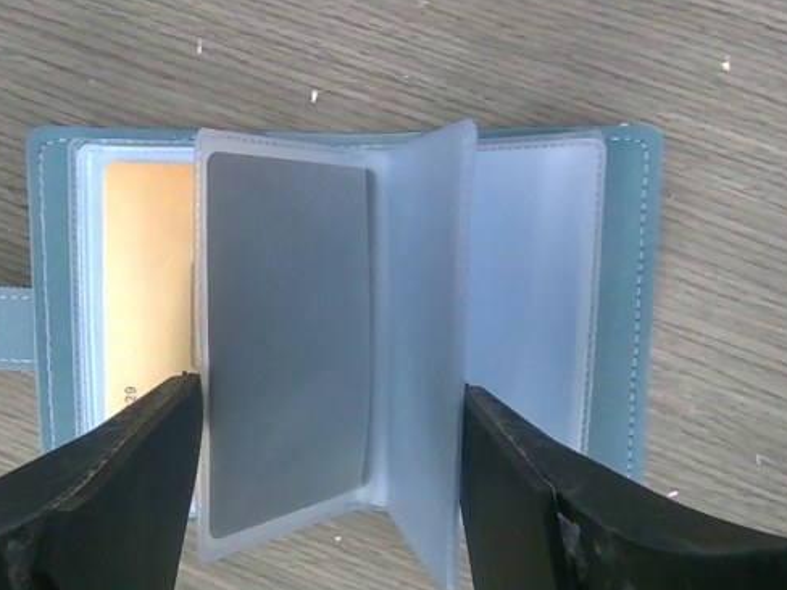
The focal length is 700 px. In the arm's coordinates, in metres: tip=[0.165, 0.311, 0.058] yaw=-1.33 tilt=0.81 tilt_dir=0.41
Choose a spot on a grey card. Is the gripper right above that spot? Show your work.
Grey card: pixel (284, 334)
Spot straight below the gripper: (333, 387)
Offset right in the picture ≈ -0.009 m
Offset up in the picture ≈ 0.013 m
Picture right, in the arm's axes = (cos(yaw), sin(yaw)) = (cos(-1.33), sin(-1.33)) = (0.238, -0.971)
Picture up, in the arm's axes = (-sin(yaw), cos(yaw)) = (0.971, 0.238)
Move = offset right × picture right + offset up × picture up = -0.009 × (0.238, -0.971) + 0.013 × (0.971, 0.238) = (0.010, 0.012) m
Target = tip + move = (0.165, 0.311) + (0.010, 0.012) = (0.175, 0.323) m
Length of the move = √(0.010² + 0.012²) = 0.016 m
Lined up (within 0.02 m)? 0.016 < 0.02, so yes
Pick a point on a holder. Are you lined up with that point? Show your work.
Holder: pixel (621, 287)
Spot straight below the gripper: (333, 387)
Offset right in the picture ≈ 0.070 m
Offset up in the picture ≈ 0.023 m
Picture right, in the arm's axes = (cos(yaw), sin(yaw)) = (cos(-1.33), sin(-1.33)) = (0.238, -0.971)
Picture up, in the arm's axes = (-sin(yaw), cos(yaw)) = (0.971, 0.238)
Move = offset right × picture right + offset up × picture up = 0.070 × (0.238, -0.971) + 0.023 × (0.971, 0.238) = (0.039, -0.062) m
Target = tip + move = (0.165, 0.311) + (0.039, -0.062) = (0.204, 0.249) m
Length of the move = √(0.039² + (-0.062)²) = 0.073 m
Lined up (within 0.02 m)? 0.073 ≥ 0.02, so no
